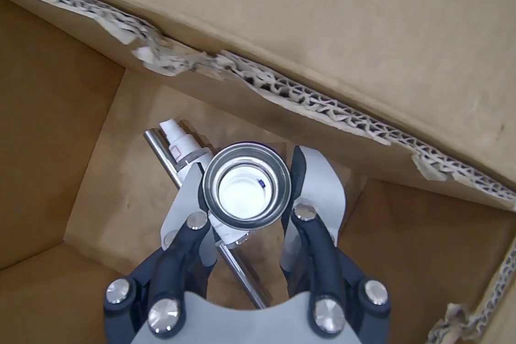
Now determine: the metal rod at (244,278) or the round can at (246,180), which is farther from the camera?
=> The metal rod
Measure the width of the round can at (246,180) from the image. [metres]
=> 0.040 m
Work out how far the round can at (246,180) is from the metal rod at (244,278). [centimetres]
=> 18.2 cm
